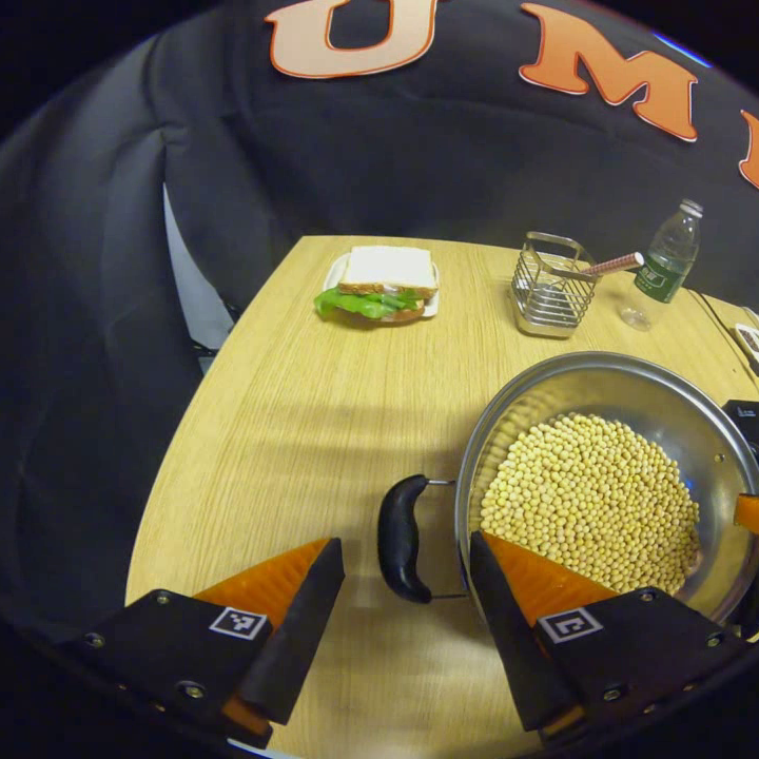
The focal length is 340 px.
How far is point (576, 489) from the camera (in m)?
0.207
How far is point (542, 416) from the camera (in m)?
0.232
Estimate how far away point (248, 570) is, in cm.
9.8
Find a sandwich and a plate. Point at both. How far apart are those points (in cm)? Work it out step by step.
Sandwich: pixel (385, 288), depth ≈ 30.8 cm
Plate: pixel (431, 307), depth ≈ 34.3 cm
Offset in the image plane ≈ 4.8 cm
Depth offset = 34.3 − 30.8 = 3.5 cm
Straight-line distance = √(offset in the image plane² + depth offset²) = √(4.8² + 3.5²) = 5.9 cm
